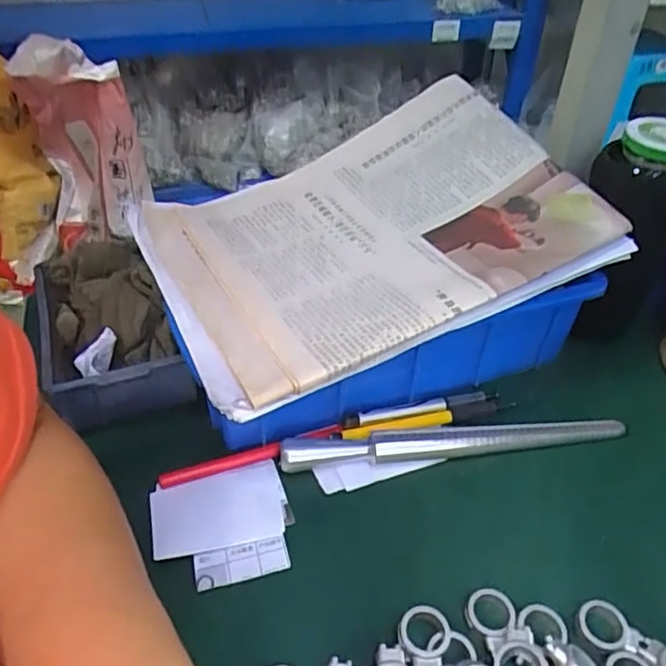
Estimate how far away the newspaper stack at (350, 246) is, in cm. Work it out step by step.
Opposite edges: (201, 384), (615, 210)
True size ≈ 31.3 cm
Size in the image = √((615 − 201)² + (384 − 210)²) = 449 px
Focal length ≈ 600 px
Depth = focal length × true size / size in the image = 600 × 31.3 / 449 = 41.8 cm
